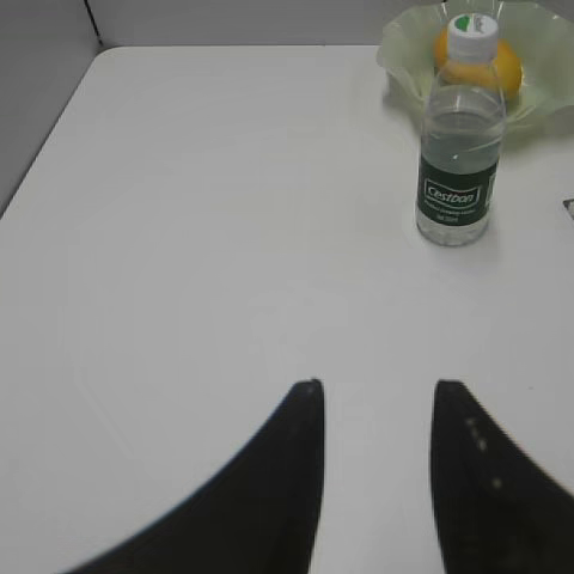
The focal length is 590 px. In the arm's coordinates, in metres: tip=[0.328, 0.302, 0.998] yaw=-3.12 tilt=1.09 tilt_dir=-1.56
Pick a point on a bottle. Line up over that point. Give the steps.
Bottle: pixel (460, 144)
Where the gripper would land: below the image
Error right in the image: about 0.065 m
Error up in the image: about 0.277 m
Image right, in the arm's axes = (cos(yaw), sin(yaw)) = (cos(-3.12), sin(-3.12)) = (-1.000, -0.022)
Image up, in the arm's axes = (-sin(yaw), cos(yaw)) = (0.022, -1.000)
Move = error right * image right + error up * image up = 0.065 * (-1.000, -0.022) + 0.277 * (0.022, -1.000) = (-0.059, -0.278) m
Goal = tip + move = (0.328, 0.302) + (-0.059, -0.278) = (0.269, 0.024) m
Length of the move = sqrt((-0.059)^2 + (-0.278)^2) = 0.284 m
Lined up to begin with (within 0.02 m)? 0.284 >= 0.02, so no
